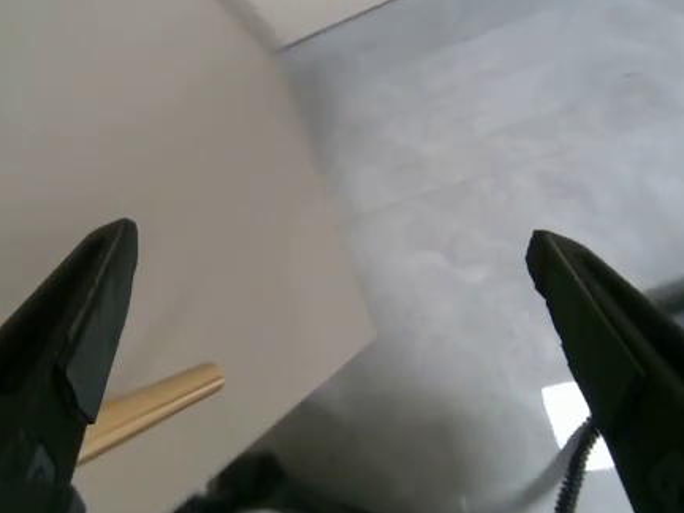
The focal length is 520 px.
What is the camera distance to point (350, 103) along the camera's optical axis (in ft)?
2.498

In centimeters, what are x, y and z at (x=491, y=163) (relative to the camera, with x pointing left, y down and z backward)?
(-20.0, -12.5, -71.8)

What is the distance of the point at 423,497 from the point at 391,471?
5.8 cm

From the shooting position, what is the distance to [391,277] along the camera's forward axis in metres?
0.753

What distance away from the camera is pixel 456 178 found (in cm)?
72.8

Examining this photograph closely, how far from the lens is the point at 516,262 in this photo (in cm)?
72.5

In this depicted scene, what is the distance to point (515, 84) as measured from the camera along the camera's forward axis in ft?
2.327

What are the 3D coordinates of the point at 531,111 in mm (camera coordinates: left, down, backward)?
(-248, -192, -706)

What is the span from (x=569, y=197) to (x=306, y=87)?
0.398m

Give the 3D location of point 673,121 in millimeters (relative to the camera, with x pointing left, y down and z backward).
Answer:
(-407, -167, -671)

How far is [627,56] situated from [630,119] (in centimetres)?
8.0

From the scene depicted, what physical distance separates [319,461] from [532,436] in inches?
12.17

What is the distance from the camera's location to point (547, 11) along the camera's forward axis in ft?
2.295

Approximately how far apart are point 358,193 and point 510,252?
0.735ft

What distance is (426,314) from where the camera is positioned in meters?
0.743

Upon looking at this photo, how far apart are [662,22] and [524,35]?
0.520 feet

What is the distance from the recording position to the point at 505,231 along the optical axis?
0.718 metres

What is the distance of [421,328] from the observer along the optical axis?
0.744 meters
